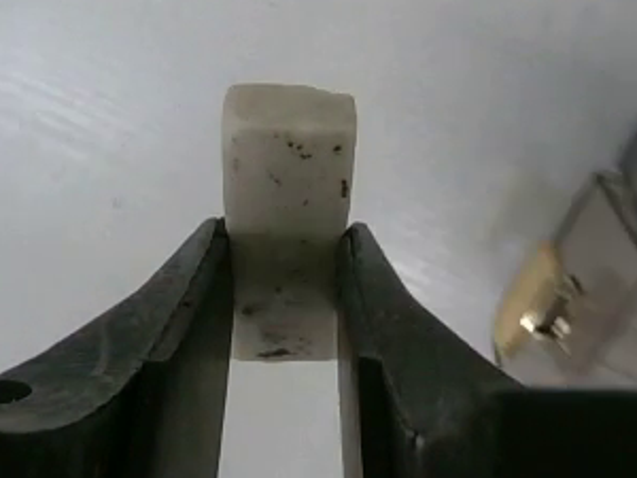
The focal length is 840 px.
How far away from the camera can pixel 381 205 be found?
28.7 centimetres

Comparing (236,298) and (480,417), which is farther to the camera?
(236,298)

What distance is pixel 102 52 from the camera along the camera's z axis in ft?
0.874

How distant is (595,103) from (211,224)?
0.172 m

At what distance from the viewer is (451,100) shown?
0.267 m

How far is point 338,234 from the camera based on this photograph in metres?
0.142

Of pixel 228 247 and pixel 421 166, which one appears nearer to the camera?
pixel 228 247

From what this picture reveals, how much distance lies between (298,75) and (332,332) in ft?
0.598

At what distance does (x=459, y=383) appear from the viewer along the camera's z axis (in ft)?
0.252

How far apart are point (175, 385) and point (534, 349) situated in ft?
0.663

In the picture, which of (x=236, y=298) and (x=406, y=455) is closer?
(x=406, y=455)

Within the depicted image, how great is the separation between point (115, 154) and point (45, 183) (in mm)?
29

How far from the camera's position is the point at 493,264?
29.6cm

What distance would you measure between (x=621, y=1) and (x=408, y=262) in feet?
0.370

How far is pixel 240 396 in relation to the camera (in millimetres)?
82

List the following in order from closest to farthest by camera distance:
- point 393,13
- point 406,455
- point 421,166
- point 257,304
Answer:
point 406,455 → point 257,304 → point 393,13 → point 421,166

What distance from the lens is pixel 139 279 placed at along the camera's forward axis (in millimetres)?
310

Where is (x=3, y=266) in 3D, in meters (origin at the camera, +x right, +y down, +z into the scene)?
(-0.117, 0.010, 0.311)

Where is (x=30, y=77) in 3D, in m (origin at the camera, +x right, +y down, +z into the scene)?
(-0.096, -0.054, 0.273)

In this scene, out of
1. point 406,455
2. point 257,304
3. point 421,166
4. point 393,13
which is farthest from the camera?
point 421,166

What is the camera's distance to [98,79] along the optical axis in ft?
0.891

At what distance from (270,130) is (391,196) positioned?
0.157m

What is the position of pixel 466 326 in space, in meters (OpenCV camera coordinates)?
(0.054, 0.031, 0.310)
